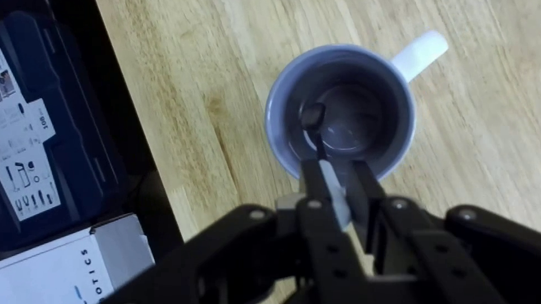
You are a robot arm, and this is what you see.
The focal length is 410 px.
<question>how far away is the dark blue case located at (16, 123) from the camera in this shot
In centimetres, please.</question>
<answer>69.4 centimetres</answer>
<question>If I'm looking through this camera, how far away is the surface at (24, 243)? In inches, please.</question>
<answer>28.2 inches</answer>
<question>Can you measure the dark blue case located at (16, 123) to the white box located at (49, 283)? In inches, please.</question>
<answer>11.1 inches</answer>
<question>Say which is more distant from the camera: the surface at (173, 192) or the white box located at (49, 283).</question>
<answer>The white box located at (49, 283)</answer>
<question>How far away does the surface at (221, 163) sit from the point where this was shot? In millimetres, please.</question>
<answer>386 millimetres</answer>
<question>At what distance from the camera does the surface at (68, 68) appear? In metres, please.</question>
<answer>0.690 metres</answer>
